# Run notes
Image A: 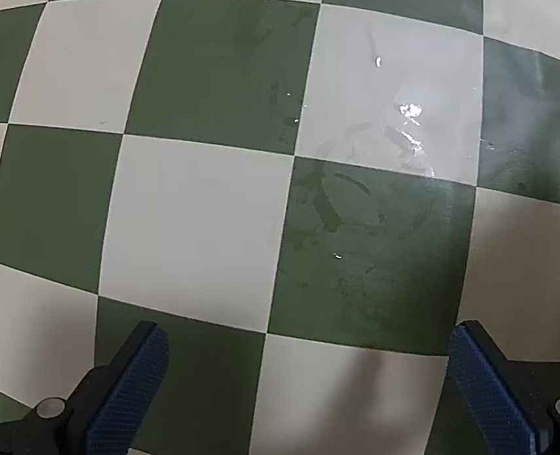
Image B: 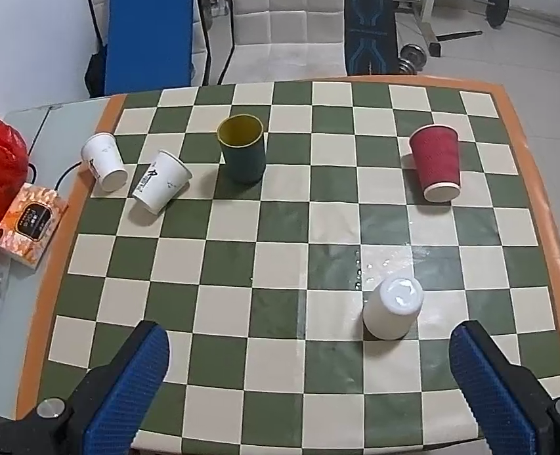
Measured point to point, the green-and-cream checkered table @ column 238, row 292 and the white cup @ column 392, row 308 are 222 millimetres apart.
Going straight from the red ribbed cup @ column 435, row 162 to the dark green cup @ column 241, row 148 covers 299 millimetres.
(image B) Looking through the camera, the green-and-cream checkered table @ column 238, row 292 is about 570 millimetres away.
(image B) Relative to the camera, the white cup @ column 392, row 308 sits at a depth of 461 millimetres.
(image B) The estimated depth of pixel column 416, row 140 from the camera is 626 millimetres.
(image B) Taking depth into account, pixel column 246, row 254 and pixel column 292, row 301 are 101 millimetres apart.
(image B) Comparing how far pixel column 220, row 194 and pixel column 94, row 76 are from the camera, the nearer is pixel column 220, row 194.
